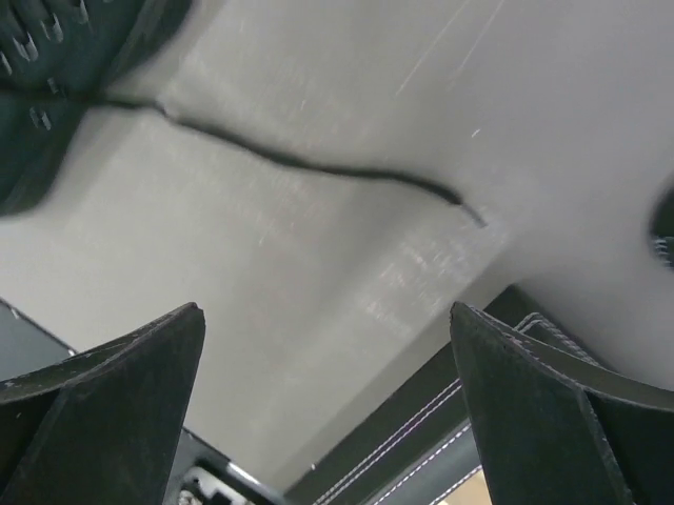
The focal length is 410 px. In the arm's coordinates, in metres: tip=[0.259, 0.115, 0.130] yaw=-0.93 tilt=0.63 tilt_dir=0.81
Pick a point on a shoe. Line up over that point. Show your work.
Shoe: at (59, 44)
Where the gripper would land: (352, 241)
Gap right in the picture ≈ -0.146 m
Gap up in the picture ≈ 0.107 m
Picture right, in the arm's axes = (cos(yaw), sin(yaw)) = (cos(-0.93), sin(-0.93)) = (0.598, -0.802)
Picture up, in the arm's axes = (-sin(yaw), cos(yaw)) = (0.802, 0.598)
Move = gap right · picture right + gap up · picture up = -0.146 · (0.598, -0.802) + 0.107 · (0.802, 0.598) = (-0.001, 0.181) m
Goal = tip + move = (0.259, 0.115) + (-0.001, 0.181) = (0.258, 0.296) m
Length of the move = √((-0.001)² + 0.181²) = 0.181 m
Lined up already (within 0.02 m)? 0.181 ≥ 0.02, so no
